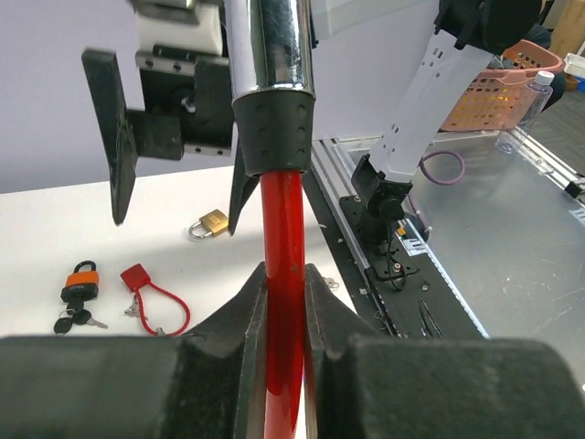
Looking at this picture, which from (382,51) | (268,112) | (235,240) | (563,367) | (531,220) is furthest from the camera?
(382,51)

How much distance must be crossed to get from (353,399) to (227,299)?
1.681 feet

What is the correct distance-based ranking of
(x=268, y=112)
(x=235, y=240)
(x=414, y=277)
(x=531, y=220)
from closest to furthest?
(x=268, y=112), (x=414, y=277), (x=235, y=240), (x=531, y=220)

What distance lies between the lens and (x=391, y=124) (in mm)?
491

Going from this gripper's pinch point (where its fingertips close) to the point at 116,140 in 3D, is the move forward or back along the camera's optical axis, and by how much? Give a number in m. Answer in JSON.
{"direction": "forward", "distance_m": 0.110}

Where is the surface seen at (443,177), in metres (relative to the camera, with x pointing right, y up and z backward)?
(0.319, 0.099, -0.759)

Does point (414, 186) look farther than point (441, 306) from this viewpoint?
Yes

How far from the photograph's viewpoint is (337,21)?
332 millimetres

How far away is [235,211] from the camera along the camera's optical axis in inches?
11.07

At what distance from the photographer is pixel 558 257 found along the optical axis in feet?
2.012

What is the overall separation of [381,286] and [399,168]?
0.608ft

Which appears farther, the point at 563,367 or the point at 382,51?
the point at 382,51

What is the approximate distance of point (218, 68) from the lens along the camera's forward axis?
25.5 centimetres

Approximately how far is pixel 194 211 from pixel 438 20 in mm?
483

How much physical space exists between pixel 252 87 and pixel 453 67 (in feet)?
1.295

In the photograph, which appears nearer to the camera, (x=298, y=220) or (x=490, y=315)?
(x=298, y=220)

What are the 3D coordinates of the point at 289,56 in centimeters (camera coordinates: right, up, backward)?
(-0.1, 4.5, -9.6)

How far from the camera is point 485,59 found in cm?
40.2

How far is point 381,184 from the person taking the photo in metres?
0.514

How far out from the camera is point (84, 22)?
56.8 cm

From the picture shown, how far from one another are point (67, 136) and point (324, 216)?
1.718 feet

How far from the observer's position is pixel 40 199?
66.7 centimetres

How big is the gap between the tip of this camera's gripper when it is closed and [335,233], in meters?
0.511

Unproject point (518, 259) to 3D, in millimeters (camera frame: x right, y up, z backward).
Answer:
(387, -60, -609)

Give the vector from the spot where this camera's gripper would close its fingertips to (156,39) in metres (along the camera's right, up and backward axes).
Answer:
(-0.093, 0.148, -0.098)

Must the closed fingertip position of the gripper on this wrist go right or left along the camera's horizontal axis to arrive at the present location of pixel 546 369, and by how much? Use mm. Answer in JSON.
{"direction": "right", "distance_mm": 27}

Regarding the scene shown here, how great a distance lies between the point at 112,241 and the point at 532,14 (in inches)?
25.65
